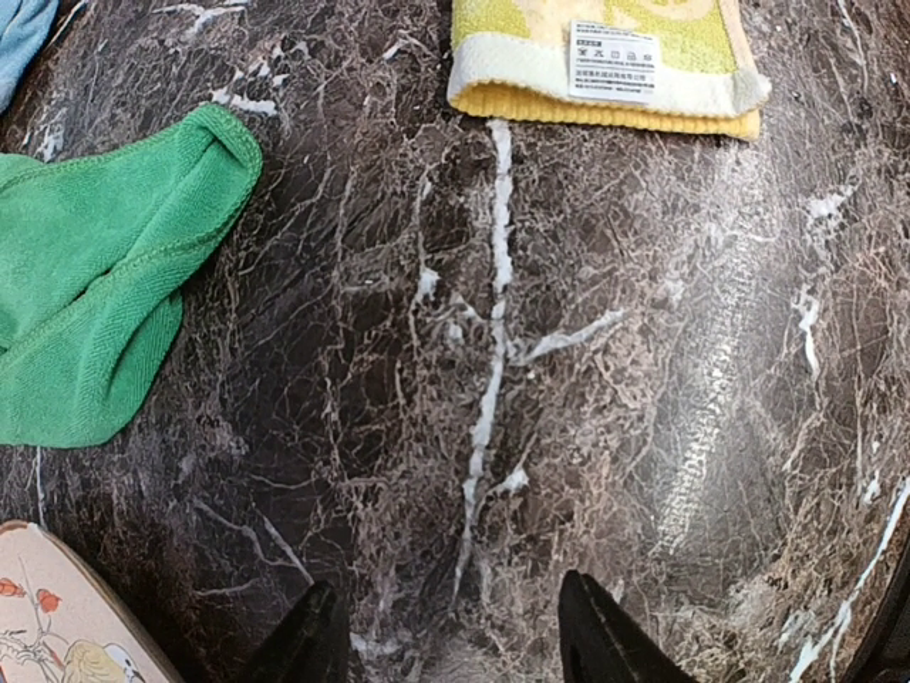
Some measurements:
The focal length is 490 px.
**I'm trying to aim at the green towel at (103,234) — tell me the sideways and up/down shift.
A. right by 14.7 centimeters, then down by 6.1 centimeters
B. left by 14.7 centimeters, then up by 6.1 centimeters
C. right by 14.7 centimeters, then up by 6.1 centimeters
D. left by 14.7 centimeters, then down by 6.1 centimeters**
B. left by 14.7 centimeters, then up by 6.1 centimeters

